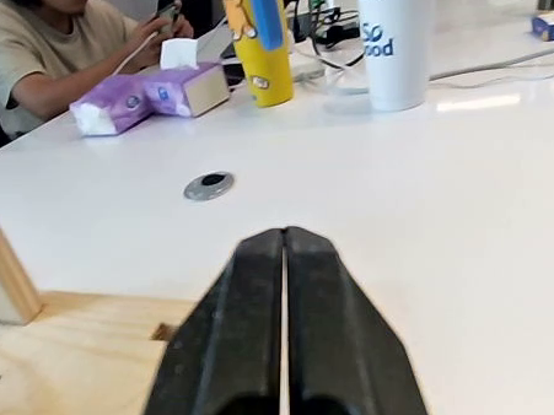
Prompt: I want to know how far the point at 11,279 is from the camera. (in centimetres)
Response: Depth: 24.2 centimetres.

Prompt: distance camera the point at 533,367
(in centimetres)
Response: It's 17.8 centimetres away.

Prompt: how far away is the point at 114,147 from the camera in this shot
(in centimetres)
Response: Its depth is about 60.4 centimetres.

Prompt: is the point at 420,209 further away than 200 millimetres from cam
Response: Yes

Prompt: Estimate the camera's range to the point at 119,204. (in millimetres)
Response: It's 425 millimetres away.

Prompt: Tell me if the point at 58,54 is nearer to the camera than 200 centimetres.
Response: Yes

